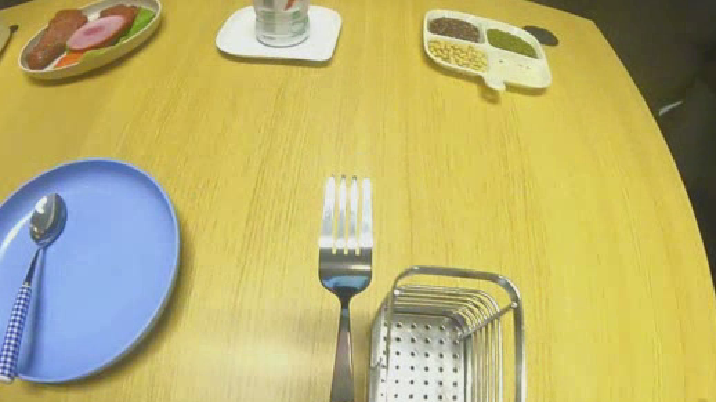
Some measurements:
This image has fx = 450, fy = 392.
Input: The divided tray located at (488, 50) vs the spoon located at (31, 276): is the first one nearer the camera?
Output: No
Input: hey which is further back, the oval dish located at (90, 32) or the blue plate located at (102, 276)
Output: The oval dish
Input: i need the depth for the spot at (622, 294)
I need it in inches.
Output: About 13.6 inches
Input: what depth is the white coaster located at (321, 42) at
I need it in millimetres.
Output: About 507 millimetres
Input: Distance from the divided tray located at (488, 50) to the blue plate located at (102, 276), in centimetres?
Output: About 49.4 centimetres
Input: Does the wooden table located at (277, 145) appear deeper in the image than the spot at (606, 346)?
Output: Yes
